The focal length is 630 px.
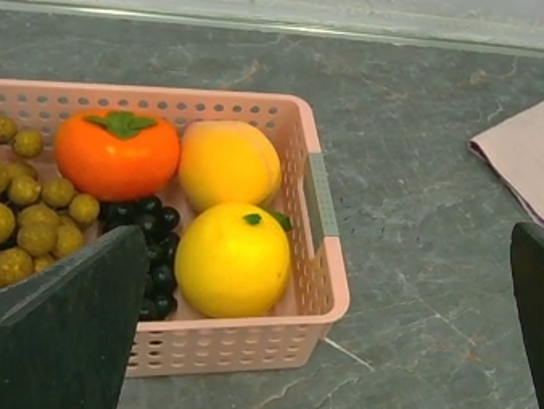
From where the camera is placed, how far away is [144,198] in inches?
19.20

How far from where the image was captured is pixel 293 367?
45.6cm

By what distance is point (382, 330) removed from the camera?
485 millimetres

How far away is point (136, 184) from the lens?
1.514 ft

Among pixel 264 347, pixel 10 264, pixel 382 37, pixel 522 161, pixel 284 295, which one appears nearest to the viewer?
pixel 10 264

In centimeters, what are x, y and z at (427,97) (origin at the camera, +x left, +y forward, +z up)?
(-17.3, 67.9, 11.9)

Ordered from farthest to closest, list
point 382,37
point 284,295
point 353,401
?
point 382,37
point 284,295
point 353,401

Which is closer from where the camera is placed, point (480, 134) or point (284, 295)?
point (284, 295)

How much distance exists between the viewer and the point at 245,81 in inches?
25.56

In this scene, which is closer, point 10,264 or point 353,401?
point 10,264

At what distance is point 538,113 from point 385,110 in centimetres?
17.3

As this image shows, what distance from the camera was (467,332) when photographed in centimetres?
49.4

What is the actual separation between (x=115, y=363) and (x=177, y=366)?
0.991ft

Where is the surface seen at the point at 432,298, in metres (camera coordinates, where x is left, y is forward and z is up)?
(-0.131, 0.510, -0.077)

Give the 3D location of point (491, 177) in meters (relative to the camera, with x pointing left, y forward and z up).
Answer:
(-0.221, 0.612, 0.026)

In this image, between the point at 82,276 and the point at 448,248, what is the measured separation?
46.8 centimetres

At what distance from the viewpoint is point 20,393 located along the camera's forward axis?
95 mm

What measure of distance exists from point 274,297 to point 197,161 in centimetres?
11.8

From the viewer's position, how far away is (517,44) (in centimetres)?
77.5

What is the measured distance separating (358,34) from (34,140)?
408 mm

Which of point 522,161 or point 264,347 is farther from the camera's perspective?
point 522,161

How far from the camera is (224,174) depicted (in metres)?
0.47

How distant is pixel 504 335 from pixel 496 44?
428mm
